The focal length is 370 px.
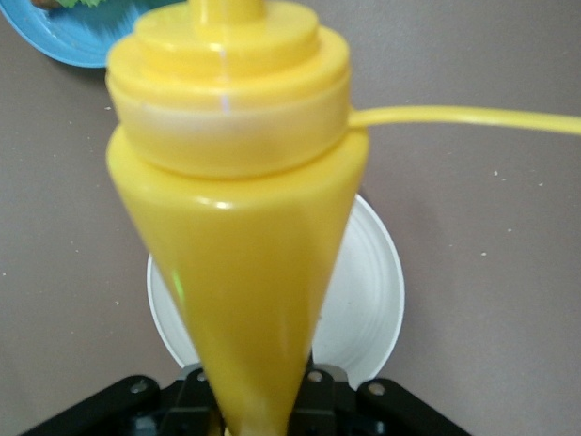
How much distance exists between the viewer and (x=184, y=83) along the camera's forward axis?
0.07 metres

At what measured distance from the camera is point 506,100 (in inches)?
9.71

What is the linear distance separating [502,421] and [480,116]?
228mm

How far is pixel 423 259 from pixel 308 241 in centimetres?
20.3

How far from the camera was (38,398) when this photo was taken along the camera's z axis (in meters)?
0.36

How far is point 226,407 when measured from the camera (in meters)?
0.11

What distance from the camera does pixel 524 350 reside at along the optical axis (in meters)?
0.26

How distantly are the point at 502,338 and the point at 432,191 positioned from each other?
12.1cm

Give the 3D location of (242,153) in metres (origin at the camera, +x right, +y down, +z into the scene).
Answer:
(-0.010, -0.014, 0.078)

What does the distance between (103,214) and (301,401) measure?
0.28m

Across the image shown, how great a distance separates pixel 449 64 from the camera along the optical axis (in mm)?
251

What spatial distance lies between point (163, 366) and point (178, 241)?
0.961 feet

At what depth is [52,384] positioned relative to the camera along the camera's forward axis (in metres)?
0.36

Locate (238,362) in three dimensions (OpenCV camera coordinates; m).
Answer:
(-0.014, 0.038, 0.097)

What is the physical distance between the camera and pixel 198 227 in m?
0.08

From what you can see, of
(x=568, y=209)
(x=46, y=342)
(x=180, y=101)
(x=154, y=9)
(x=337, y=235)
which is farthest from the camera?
(x=46, y=342)

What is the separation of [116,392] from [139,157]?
0.07 m

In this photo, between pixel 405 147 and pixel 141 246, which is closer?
pixel 405 147

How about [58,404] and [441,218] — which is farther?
[58,404]

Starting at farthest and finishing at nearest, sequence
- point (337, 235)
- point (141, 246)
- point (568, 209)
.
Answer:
1. point (141, 246)
2. point (568, 209)
3. point (337, 235)

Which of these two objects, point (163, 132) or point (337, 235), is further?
point (337, 235)

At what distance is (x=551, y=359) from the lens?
0.26 metres

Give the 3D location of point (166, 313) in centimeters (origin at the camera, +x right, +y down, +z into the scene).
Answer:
(-10.2, 7.8, 29.9)
